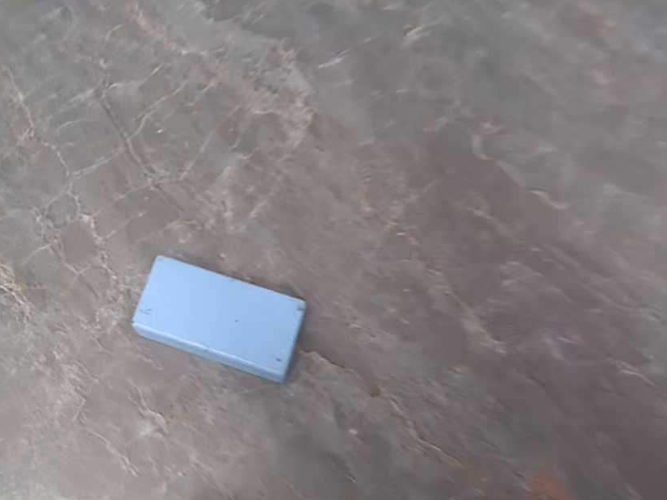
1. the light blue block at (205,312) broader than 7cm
no
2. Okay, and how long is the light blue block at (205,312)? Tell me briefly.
About 6.0cm, I think.
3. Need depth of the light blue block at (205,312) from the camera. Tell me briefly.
Roughly 20.4cm from the viewpoint.
